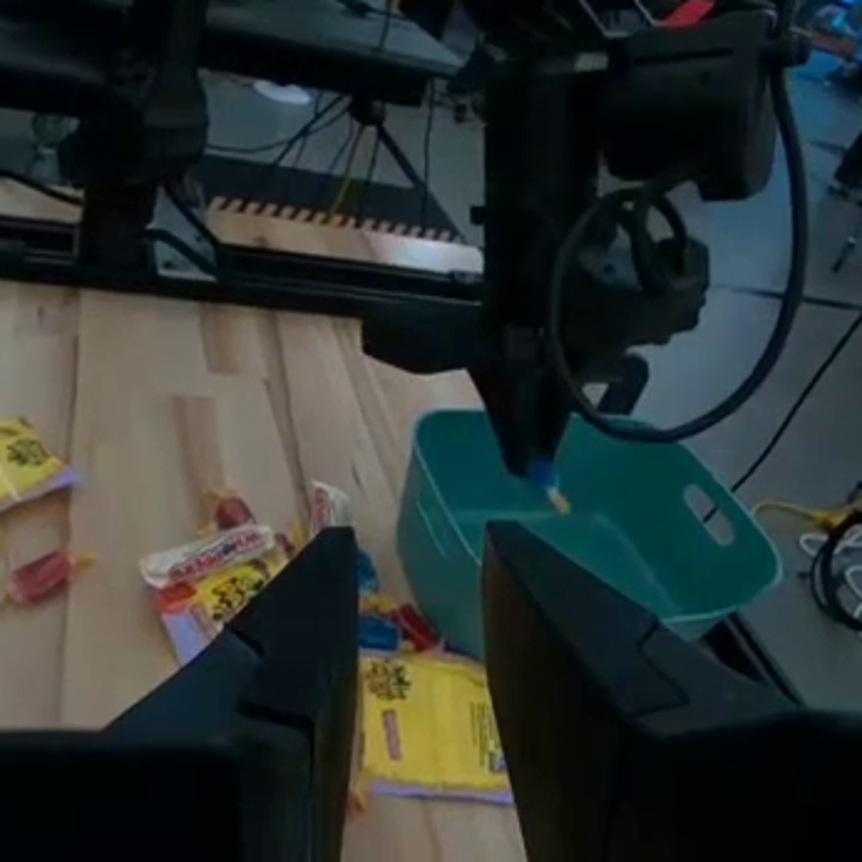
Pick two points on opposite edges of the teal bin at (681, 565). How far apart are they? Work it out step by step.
Real size ≈ 21.8 cm
Edge pixels: (398, 534), (763, 534)
Size in the image = 763 - 398 = 365 px
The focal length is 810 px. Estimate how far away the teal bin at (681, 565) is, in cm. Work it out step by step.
Depth = focal length × real size / size in the image = 810 × 21.8 / 365 = 48.4 cm
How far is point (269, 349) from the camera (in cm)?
64.4
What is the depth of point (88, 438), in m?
0.510
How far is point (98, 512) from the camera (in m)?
0.463
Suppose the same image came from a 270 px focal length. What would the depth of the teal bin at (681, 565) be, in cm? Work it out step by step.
Depth = focal length × real size / size in the image = 270 × 21.8 / 365 = 16.1 cm
